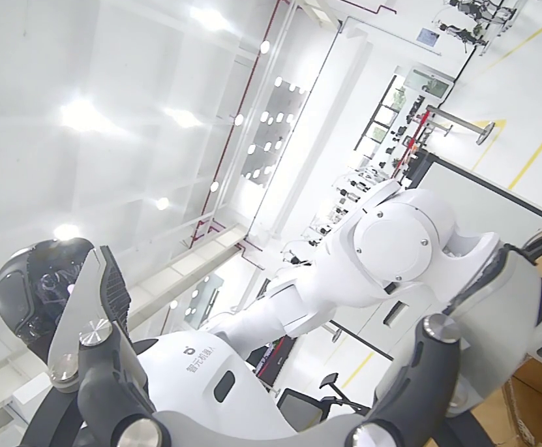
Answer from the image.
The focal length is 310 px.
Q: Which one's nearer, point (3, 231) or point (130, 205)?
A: point (3, 231)
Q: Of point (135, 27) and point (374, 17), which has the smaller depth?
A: point (135, 27)
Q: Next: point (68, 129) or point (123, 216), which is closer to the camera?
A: point (68, 129)
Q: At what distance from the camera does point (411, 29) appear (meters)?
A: 4.43
